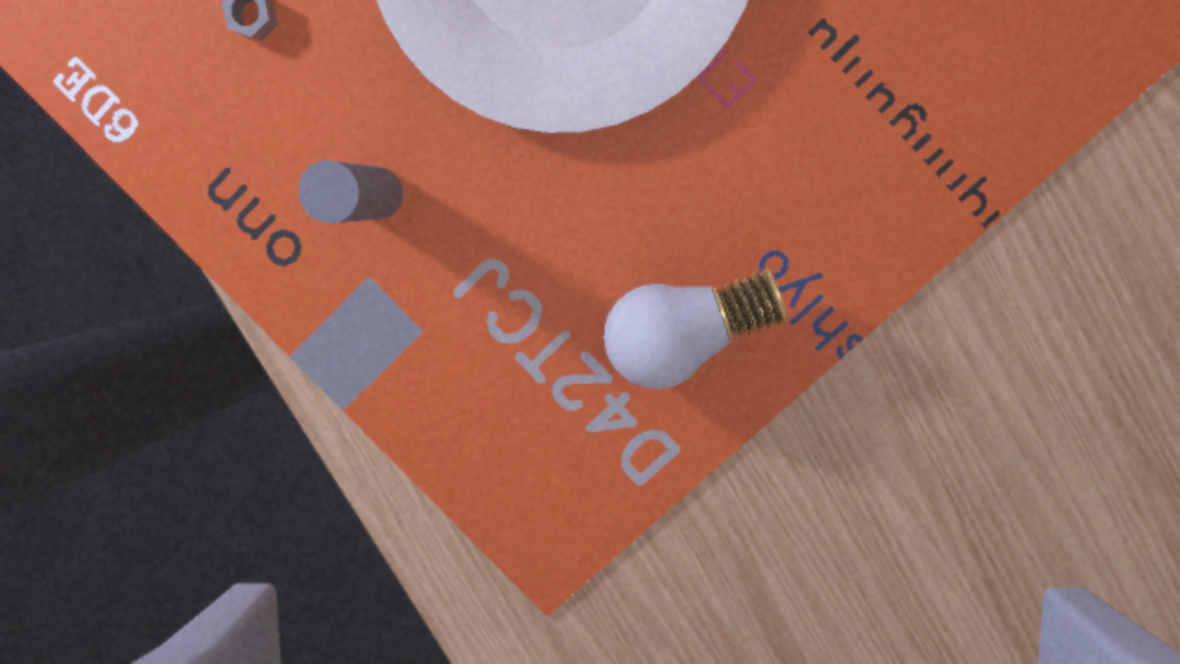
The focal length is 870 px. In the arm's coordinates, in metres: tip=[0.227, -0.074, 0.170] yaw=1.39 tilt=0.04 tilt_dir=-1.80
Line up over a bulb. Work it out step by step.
Bulb: at (684, 327)
Where the gripper would land: (651, 352)
Gap right in the picture ≈ 0.014 m
Gap up in the picture ≈ 0.010 m
Picture right, in the arm's axes = (cos(yaw), sin(yaw)) = (cos(1.39), sin(1.39)) = (0.180, 0.984)
Picture up, in the arm's axes = (-sin(yaw), cos(yaw)) = (-0.984, 0.180)
Move = gap right × picture right + gap up × picture up = 0.014 × (0.180, 0.984) + 0.010 × (-0.984, 0.180) = (-0.007, 0.016) m
Goal = tip + move = (0.227, -0.074) + (-0.007, 0.016) = (0.220, -0.058) m
Length of the move = √((-0.007)² + 0.016²) = 0.017 m
Lined up before moving (within 0.02 m)? 0.017 < 0.02, so yes
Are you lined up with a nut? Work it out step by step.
Nut: at (259, 26)
Where the gripper would land: (651, 352)
Gap right in the picture ≈ -0.172 m
Gap up in the picture ≈ 0.138 m
Picture right, in the arm's axes = (cos(yaw), sin(yaw)) = (cos(1.39), sin(1.39)) = (0.180, 0.984)
Picture up, in the arm's axes = (-sin(yaw), cos(yaw)) = (-0.984, 0.180)
Move = gap right × picture right + gap up × picture up = -0.172 × (0.180, 0.984) + 0.138 × (-0.984, 0.180) = (-0.167, -0.144) m
Goal = tip + move = (0.227, -0.074) + (-0.167, -0.144) = (0.060, -0.218) m
Length of the move = √((-0.167)² + (-0.144)²) = 0.221 m
Lined up (within 0.02 m)? 0.221 ≥ 0.02, so no
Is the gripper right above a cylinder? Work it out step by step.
Cylinder: at (349, 192)
Where the gripper would land: (651, 352)
Gap right in the picture ≈ -0.117 m
Gap up in the picture ≈ 0.065 m
Picture right, in the arm's axes = (cos(yaw), sin(yaw)) = (cos(1.39), sin(1.39)) = (0.180, 0.984)
Picture up, in the arm's axes = (-sin(yaw), cos(yaw)) = (-0.984, 0.180)
Move = gap right × picture right + gap up × picture up = -0.117 × (0.180, 0.984) + 0.065 × (-0.984, 0.180) = (-0.085, -0.103) m
Goal = tip + move = (0.227, -0.074) + (-0.085, -0.103) = (0.142, -0.177) m
Length of the move = √((-0.085)² + (-0.103)²) = 0.134 m
Lined up (within 0.02 m)? 0.134 ≥ 0.02, so no
